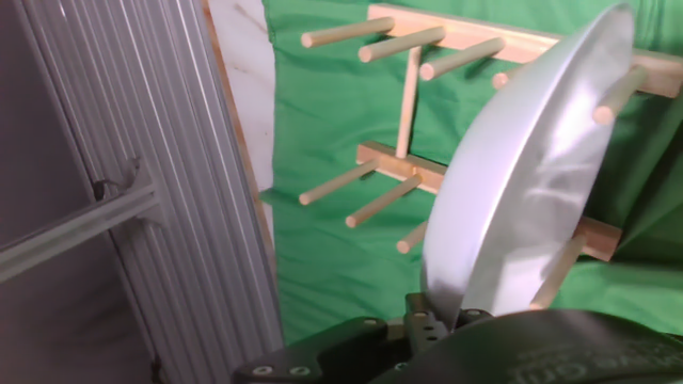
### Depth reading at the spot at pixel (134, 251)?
74 centimeters

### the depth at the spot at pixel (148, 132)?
60 centimeters

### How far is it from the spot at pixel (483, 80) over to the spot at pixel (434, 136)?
6 centimeters

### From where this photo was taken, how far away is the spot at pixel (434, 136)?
40 centimeters

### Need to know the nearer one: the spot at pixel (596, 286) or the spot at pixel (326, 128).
The spot at pixel (596, 286)

